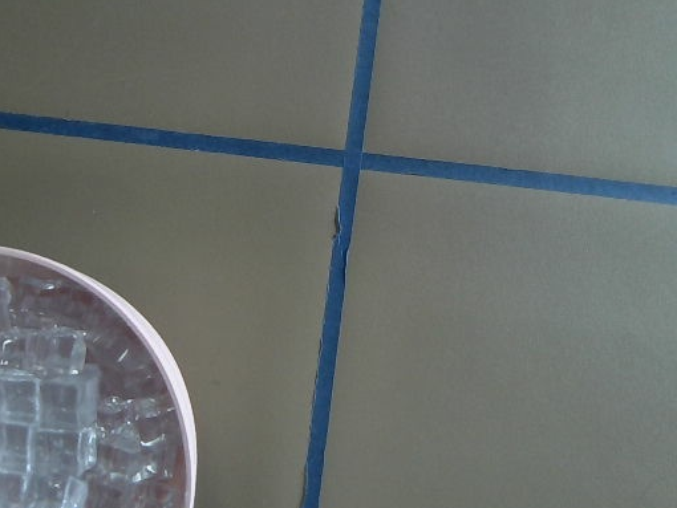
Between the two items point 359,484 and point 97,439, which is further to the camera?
point 359,484

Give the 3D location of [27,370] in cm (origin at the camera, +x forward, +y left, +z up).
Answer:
(30.9, 15.8, -5.9)

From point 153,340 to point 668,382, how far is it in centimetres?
28.8

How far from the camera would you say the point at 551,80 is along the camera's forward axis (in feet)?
1.18

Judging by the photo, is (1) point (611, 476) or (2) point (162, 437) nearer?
(2) point (162, 437)

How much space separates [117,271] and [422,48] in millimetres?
225

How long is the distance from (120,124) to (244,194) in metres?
0.09

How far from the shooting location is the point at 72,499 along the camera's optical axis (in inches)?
12.05

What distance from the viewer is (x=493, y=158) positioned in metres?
0.36

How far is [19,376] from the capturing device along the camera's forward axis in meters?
0.31

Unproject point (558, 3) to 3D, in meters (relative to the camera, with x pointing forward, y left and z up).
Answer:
(0.359, -0.129, 0.147)

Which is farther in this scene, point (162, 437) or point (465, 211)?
point (465, 211)

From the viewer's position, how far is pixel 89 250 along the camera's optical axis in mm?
364

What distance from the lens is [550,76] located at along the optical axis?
35.9 cm

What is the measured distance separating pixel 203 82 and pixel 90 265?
5.09 inches

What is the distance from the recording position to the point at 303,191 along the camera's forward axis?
0.36 metres

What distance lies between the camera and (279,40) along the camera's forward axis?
360mm

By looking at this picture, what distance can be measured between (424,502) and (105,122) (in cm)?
29.3

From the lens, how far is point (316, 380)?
0.36 metres

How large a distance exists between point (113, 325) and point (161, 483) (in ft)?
0.27

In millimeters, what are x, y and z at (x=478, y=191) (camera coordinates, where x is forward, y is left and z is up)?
(361, -82, 37)
